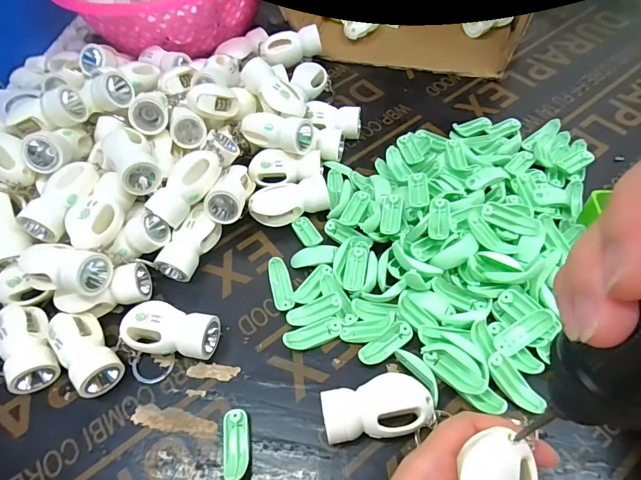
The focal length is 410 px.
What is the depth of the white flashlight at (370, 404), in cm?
25.4
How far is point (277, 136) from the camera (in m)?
0.34
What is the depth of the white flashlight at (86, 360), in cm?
28.3
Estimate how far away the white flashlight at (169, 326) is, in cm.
28.9
